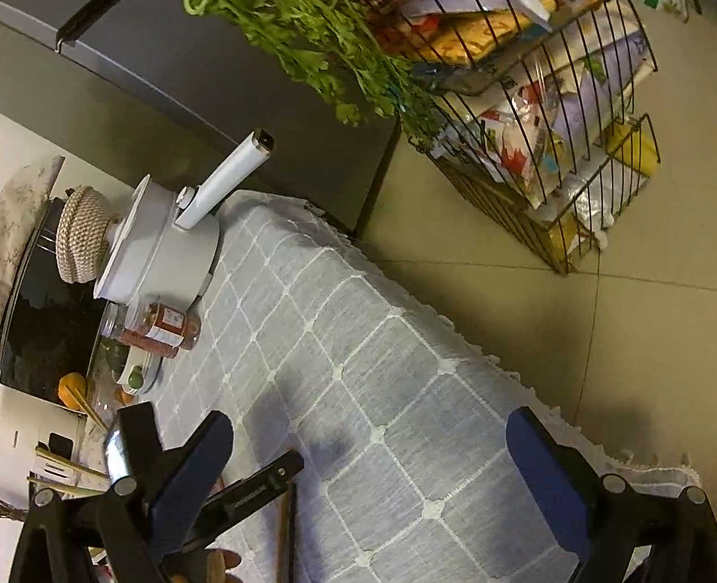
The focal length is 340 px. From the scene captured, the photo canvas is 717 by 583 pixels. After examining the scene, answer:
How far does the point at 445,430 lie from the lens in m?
0.211

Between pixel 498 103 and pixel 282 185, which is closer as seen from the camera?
pixel 498 103

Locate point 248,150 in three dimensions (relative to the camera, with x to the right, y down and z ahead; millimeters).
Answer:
(-143, -185, 401)

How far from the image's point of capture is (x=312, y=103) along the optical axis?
67.7cm

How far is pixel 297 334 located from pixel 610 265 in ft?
1.667

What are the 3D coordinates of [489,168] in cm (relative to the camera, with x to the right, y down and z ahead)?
(14.7, -14.3, 35.1)

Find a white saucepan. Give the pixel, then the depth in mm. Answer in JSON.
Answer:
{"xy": [161, 251], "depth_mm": 479}

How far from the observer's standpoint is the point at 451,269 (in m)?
0.661

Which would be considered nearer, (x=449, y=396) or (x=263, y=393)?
(x=449, y=396)

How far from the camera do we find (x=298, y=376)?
32.9 centimetres

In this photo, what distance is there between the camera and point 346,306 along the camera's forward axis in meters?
0.323

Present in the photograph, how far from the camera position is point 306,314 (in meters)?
0.357

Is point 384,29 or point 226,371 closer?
point 384,29

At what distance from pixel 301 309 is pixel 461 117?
0.848 ft

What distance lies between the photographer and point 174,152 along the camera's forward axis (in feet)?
2.069

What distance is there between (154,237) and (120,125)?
361 mm

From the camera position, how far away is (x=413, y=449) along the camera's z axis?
21.9 cm

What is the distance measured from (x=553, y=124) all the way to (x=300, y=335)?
33.9 cm
